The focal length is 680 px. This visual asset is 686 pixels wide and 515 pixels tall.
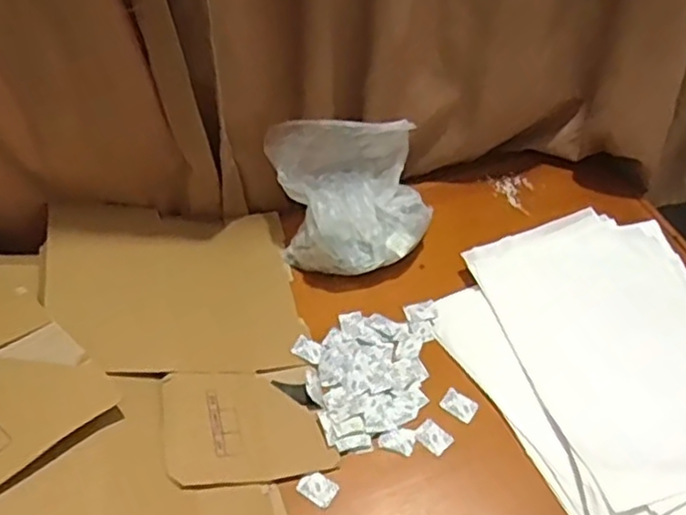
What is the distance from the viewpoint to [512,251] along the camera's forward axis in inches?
35.99

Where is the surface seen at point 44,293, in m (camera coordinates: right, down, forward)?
(-0.348, 0.042, 0.791)

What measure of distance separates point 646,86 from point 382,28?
1.233 ft

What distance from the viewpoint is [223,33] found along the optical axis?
30.23 inches

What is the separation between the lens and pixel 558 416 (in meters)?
0.775

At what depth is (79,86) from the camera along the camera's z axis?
0.745 meters

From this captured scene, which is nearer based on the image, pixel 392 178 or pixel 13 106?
pixel 13 106

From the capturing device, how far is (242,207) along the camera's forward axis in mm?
981

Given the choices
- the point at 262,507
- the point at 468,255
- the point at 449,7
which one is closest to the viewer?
the point at 262,507

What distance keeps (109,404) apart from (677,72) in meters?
0.798

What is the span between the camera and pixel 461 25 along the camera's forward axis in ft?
2.777

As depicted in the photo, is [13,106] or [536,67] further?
[536,67]

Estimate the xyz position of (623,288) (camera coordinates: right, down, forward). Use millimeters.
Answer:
(373, 42, 902)

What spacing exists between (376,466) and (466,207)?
1.392ft

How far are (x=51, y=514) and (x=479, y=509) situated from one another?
1.400 feet

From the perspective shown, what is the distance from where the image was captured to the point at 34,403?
67.1 cm

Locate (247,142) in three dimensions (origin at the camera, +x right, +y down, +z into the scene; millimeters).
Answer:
(-128, -155, 911)

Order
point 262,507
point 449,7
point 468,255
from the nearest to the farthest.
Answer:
point 262,507 < point 449,7 < point 468,255

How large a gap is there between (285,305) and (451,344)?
0.221 metres

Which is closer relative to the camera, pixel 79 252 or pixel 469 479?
pixel 469 479

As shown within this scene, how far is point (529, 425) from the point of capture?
2.540 feet

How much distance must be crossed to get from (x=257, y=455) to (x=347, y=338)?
187 millimetres

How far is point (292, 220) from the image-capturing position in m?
1.005
